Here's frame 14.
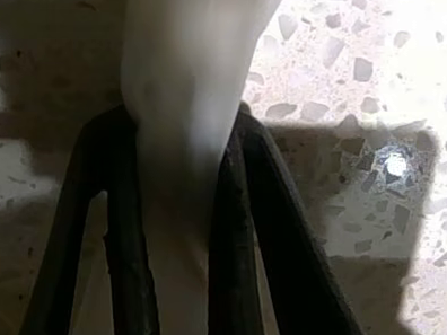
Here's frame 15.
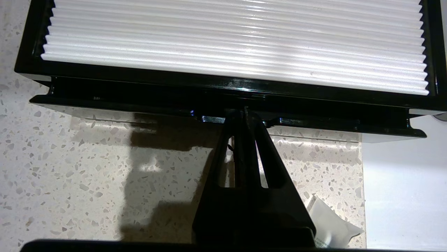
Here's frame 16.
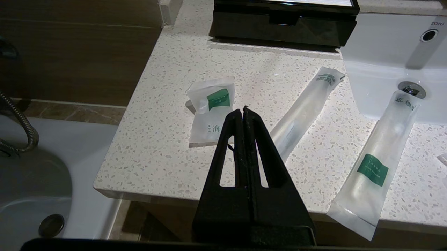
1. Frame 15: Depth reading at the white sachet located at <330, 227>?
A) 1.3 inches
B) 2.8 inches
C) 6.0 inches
C) 6.0 inches
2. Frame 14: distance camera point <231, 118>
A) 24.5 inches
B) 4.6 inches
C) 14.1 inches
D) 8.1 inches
B) 4.6 inches
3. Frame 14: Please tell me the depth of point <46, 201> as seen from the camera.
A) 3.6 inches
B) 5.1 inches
B) 5.1 inches
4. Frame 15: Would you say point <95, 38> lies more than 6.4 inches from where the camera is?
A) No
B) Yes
A) No
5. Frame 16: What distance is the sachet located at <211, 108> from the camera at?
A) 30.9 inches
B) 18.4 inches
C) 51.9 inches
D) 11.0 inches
D) 11.0 inches
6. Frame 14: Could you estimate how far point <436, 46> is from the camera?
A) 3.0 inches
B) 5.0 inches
B) 5.0 inches
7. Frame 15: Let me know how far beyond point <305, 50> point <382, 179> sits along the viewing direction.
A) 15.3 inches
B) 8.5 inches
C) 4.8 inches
B) 8.5 inches
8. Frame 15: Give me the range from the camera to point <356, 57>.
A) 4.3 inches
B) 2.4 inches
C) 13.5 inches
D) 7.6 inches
A) 4.3 inches
